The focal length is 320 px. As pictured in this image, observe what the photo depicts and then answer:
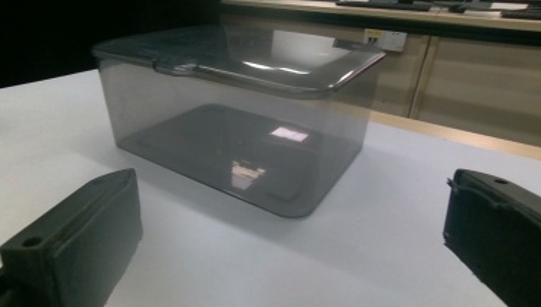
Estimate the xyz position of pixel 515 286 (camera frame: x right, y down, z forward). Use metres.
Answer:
(0.053, 0.029, 0.069)

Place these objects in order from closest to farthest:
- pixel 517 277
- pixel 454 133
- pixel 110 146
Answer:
pixel 517 277
pixel 110 146
pixel 454 133

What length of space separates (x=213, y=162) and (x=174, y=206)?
4.6 cm

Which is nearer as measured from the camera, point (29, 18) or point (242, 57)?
point (242, 57)

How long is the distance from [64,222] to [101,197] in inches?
0.45

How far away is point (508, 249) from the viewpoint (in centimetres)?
7.0

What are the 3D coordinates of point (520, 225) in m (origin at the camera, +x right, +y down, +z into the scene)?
(0.053, 0.015, 0.067)

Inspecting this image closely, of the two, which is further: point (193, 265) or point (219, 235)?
point (219, 235)

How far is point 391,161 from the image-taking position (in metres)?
0.321

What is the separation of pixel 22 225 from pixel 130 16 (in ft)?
4.789

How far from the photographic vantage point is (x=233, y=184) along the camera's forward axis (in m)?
0.252

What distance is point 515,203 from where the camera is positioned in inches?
2.74

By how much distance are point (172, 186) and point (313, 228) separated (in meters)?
0.124

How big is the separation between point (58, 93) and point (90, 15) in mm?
915

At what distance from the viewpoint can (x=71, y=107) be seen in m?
0.417

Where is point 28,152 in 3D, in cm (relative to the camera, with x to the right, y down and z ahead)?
(-24.3, -0.1, 30.8)

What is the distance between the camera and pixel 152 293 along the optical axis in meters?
0.176

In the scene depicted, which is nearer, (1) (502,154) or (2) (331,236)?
(2) (331,236)

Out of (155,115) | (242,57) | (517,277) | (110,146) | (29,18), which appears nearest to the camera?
(517,277)

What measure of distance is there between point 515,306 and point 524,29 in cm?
112.6

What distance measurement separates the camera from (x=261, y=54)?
0.808 feet

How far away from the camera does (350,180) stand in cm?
28.7

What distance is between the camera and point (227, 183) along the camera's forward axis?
10.02 inches
